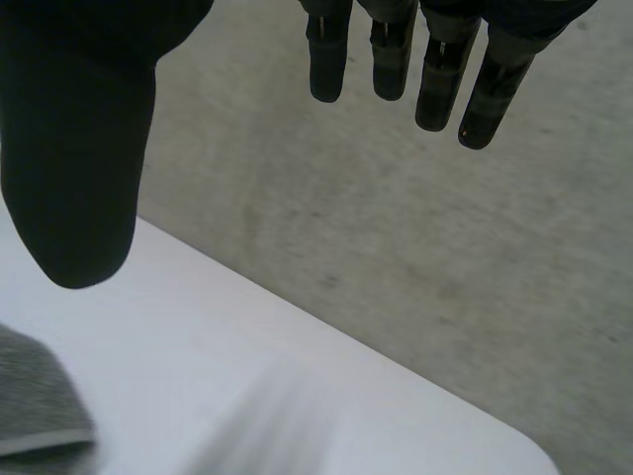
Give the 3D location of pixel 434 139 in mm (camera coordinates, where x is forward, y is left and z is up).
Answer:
(628, -196, 154)

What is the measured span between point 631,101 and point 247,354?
64.3 centimetres

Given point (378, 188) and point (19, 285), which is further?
point (378, 188)

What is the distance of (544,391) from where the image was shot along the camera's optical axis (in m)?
0.638

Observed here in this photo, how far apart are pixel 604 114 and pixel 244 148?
0.568 metres

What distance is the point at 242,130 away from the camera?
2.311 feet

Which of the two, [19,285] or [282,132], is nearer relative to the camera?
[19,285]

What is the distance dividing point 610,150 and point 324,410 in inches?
21.55

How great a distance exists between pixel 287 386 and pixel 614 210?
539 mm

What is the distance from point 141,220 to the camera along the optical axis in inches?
30.20

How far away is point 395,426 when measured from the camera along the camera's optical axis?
503mm

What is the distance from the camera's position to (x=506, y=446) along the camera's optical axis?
58.1 cm

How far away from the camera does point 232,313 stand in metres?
0.598

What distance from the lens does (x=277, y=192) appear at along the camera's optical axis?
0.706m

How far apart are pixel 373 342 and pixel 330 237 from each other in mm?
202

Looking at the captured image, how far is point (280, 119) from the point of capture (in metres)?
0.686

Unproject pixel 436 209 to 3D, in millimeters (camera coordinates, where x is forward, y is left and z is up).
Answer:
(642, -204, 41)

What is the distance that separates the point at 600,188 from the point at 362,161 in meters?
0.361

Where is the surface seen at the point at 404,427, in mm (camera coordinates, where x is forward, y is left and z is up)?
(507, -119, -254)

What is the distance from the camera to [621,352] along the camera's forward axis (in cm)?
60.0
